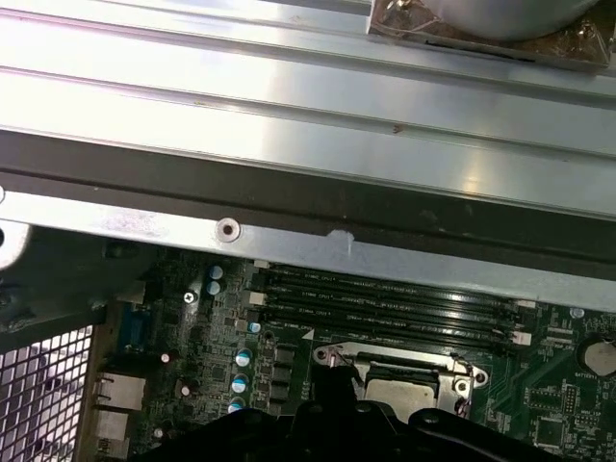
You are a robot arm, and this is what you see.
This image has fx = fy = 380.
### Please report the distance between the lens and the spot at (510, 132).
254 mm

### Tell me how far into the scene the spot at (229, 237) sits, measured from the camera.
78 mm

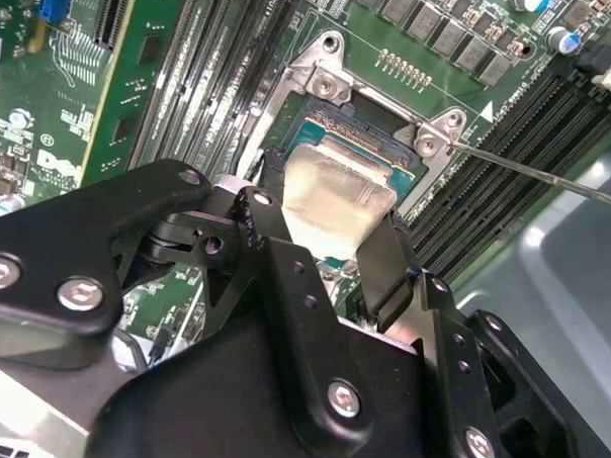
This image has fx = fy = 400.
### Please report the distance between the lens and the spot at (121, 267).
84 mm

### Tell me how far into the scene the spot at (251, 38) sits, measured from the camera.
138 mm

